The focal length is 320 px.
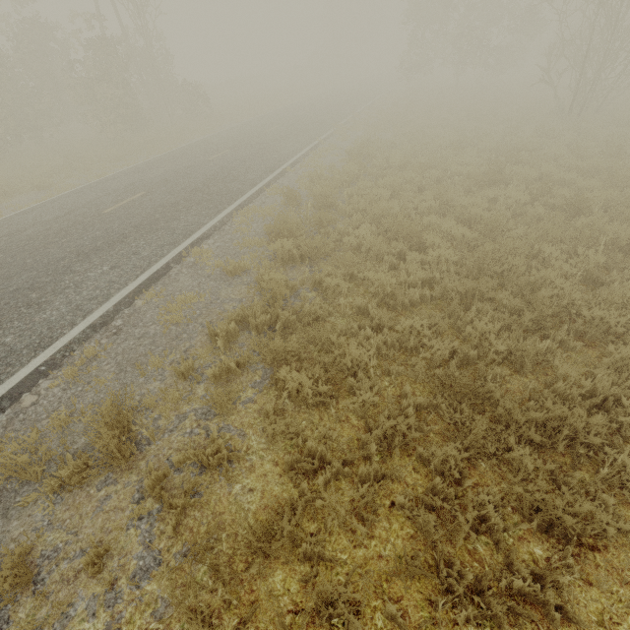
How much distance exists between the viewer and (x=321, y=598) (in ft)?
8.80

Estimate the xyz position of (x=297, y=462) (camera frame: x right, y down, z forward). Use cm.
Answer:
(-20, 173, 370)

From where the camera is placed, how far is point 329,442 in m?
3.68

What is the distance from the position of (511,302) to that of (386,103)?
25.7 metres

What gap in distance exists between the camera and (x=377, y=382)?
440cm

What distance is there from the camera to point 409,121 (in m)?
16.7

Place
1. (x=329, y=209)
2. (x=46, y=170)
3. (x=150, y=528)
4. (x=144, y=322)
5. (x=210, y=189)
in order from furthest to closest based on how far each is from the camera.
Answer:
(x=46, y=170) → (x=210, y=189) → (x=329, y=209) → (x=144, y=322) → (x=150, y=528)

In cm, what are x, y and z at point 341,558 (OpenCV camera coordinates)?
(25, 237, 307)

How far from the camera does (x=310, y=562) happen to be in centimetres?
306

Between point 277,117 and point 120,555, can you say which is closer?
point 120,555

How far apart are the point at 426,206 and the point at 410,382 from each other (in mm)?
5573

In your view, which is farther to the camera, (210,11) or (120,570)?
(210,11)

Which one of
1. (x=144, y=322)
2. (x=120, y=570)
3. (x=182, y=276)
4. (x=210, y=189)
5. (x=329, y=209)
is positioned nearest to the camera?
(x=120, y=570)

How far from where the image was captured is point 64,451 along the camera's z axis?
3908 mm

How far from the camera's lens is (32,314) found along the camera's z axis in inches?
228

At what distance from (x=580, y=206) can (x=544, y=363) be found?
581 cm

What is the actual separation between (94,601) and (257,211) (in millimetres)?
8653

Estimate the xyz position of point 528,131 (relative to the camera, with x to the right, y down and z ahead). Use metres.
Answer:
(9.69, -8.35, 14.33)

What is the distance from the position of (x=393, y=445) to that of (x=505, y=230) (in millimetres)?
6036

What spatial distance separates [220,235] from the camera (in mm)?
8344

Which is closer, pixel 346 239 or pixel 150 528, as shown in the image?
pixel 150 528

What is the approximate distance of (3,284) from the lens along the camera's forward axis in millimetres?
6574

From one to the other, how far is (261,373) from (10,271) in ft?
21.9
